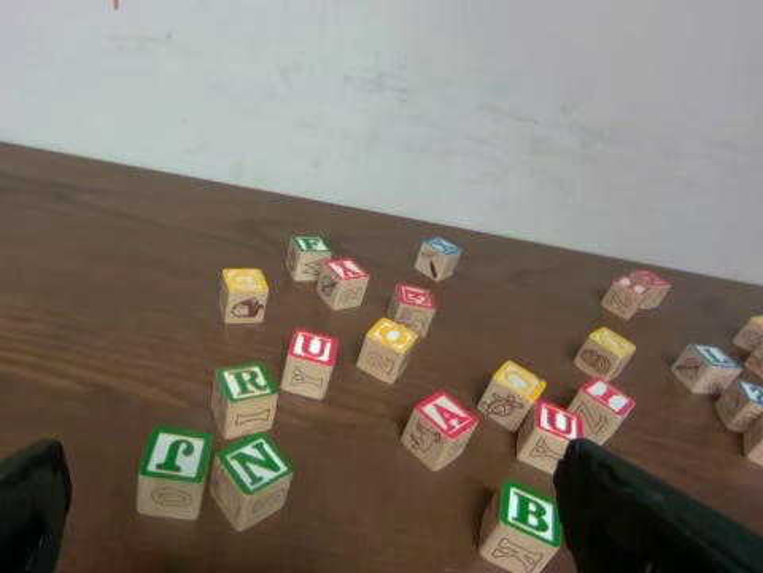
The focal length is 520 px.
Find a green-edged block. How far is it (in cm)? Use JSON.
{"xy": [175, 459], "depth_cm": 24.7}
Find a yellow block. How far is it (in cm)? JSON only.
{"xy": [512, 374], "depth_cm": 35.3}
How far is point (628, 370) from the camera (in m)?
0.443
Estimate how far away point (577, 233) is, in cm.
63.8
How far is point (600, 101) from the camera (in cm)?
55.5
